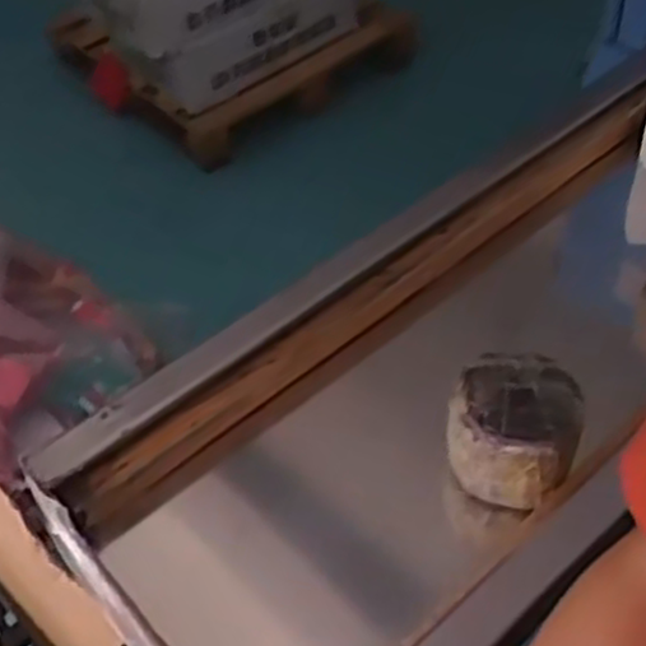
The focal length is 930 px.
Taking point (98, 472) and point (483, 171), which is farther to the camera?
point (483, 171)

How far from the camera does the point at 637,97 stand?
3.108 ft

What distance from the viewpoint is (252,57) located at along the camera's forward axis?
272.4 cm

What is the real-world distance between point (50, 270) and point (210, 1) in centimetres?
96.7

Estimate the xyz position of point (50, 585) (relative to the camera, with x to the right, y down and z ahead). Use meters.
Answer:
(-0.179, 0.172, 0.622)

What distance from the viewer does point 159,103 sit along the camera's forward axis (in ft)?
8.54

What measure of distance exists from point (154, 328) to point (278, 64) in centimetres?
113.1

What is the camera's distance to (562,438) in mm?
601

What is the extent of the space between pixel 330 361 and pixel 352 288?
6.2cm

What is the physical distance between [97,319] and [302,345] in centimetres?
128.0

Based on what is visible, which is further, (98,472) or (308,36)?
(308,36)

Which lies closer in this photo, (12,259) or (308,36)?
(12,259)

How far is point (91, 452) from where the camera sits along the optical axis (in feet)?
2.12

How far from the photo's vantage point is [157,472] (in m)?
0.68

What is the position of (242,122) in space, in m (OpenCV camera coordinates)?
(-0.249, -0.623, 2.890)

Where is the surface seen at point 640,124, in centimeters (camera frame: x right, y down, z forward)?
(32.9, -20.6, 94.7)

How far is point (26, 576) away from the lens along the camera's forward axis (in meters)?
0.65

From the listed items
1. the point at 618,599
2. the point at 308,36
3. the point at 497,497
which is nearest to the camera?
the point at 618,599

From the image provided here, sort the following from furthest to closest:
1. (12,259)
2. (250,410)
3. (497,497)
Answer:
(12,259), (250,410), (497,497)

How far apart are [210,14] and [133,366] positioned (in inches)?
45.19

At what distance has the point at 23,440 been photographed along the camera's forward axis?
61.44 inches

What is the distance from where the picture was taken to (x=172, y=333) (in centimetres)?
214.5

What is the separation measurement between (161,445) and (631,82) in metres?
0.63
